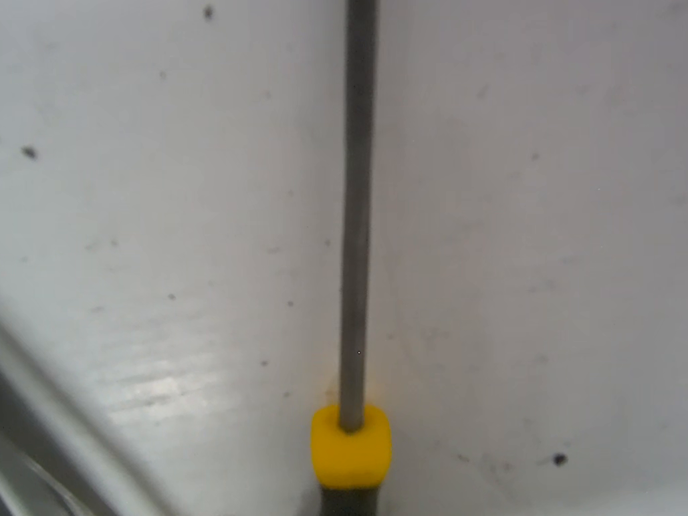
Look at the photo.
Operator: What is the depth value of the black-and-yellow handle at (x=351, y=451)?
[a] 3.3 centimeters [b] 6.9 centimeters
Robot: b
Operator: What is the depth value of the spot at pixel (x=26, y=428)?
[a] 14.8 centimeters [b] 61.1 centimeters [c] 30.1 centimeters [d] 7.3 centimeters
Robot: d
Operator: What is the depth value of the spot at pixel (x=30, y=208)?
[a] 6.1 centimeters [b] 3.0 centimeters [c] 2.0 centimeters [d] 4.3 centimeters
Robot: a
